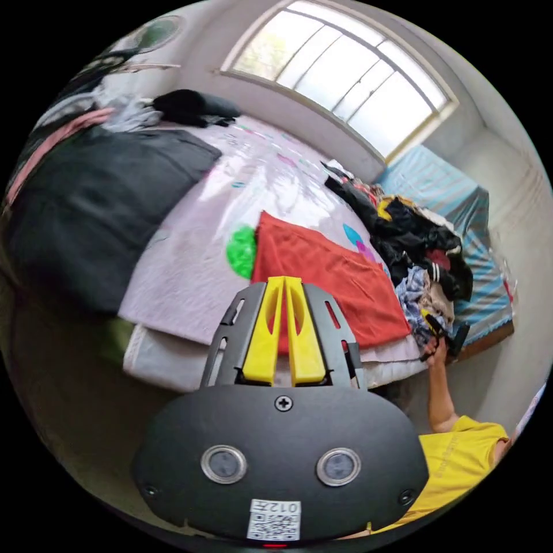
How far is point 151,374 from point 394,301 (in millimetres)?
828

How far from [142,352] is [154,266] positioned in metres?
0.152

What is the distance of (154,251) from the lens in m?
0.258

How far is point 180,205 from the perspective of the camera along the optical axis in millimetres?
336

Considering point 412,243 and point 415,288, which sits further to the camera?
point 412,243

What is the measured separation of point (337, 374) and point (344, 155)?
2.885 m

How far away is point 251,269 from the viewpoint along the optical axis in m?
0.344

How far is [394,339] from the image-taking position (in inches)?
19.06

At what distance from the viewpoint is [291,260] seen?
391mm

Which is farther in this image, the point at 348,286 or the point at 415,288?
the point at 415,288

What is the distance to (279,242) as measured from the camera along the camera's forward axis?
40.7cm

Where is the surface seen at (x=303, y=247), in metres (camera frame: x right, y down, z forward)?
(0.075, -0.096, 0.447)

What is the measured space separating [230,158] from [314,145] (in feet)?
6.953

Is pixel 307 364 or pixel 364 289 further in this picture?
pixel 364 289

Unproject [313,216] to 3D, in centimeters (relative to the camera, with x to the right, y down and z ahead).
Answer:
(14.9, -26.5, 62.3)

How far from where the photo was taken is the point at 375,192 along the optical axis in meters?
1.242

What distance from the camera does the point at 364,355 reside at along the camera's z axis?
0.368 meters

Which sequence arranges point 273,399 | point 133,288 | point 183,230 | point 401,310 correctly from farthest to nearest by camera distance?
point 401,310
point 183,230
point 133,288
point 273,399

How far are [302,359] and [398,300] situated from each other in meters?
0.855

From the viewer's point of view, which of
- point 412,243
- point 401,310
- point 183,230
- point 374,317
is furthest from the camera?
point 412,243

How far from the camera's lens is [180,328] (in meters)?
0.202

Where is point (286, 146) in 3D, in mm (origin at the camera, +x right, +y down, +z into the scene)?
(83, -1207, 1145)

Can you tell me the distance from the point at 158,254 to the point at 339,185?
46.77 inches
